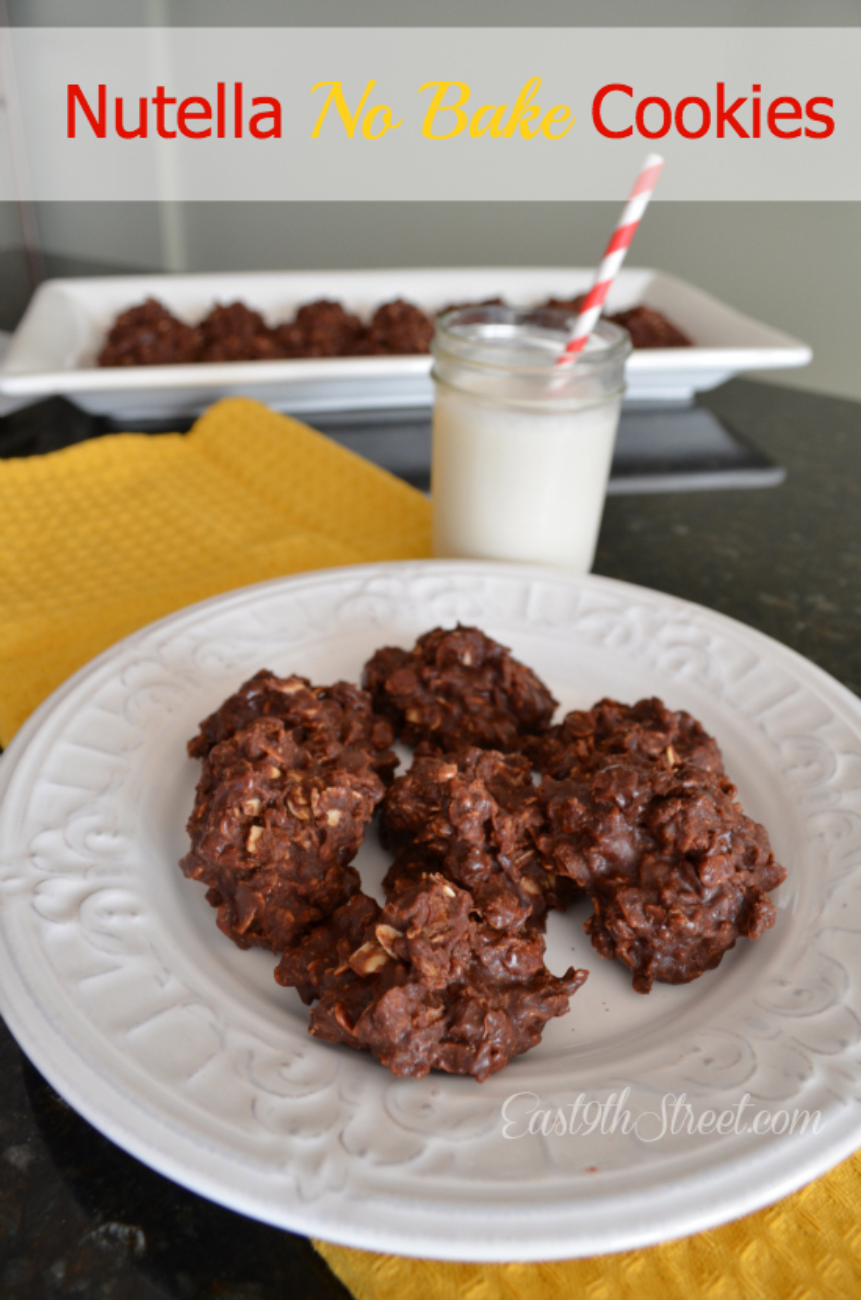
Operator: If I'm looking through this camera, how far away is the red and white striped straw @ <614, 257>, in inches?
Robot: The depth is 19.3 in.
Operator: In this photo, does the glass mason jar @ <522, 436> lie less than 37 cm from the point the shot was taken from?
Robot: No
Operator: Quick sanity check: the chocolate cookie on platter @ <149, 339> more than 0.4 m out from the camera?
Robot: Yes
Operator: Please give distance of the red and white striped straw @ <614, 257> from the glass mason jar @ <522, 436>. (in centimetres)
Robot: It's about 7.1 cm.
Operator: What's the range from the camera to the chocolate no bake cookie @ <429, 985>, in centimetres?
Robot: Looks like 35.4 cm.
